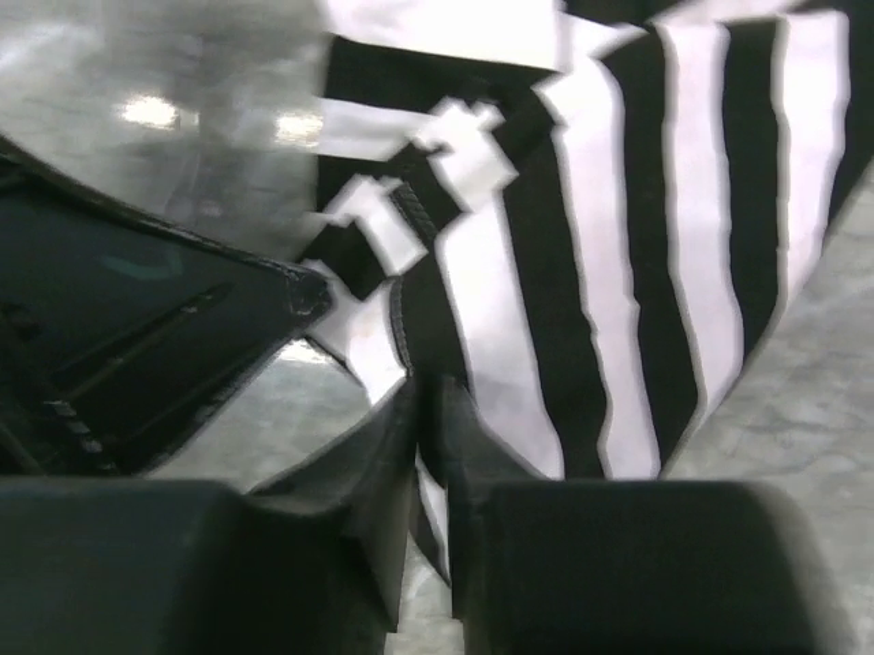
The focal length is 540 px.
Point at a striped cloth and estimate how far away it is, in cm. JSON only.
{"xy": [581, 198], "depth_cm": 17.2}
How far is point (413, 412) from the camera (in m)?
0.130
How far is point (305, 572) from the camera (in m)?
0.052
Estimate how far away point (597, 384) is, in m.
0.182
